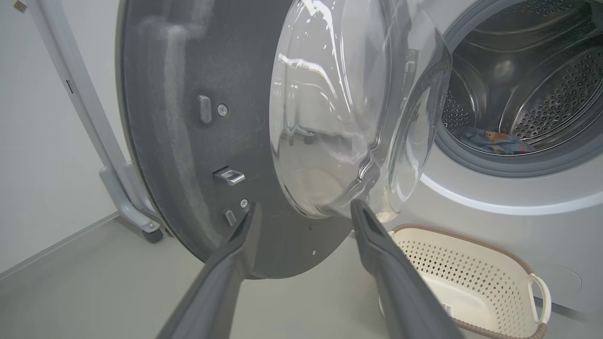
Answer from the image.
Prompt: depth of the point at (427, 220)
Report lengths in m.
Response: ~0.544 m

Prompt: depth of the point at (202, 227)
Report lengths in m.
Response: ~0.162 m

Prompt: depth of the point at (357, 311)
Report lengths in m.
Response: ~0.513 m

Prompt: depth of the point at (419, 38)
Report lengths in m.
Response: ~0.219 m

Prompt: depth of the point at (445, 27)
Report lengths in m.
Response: ~0.383 m

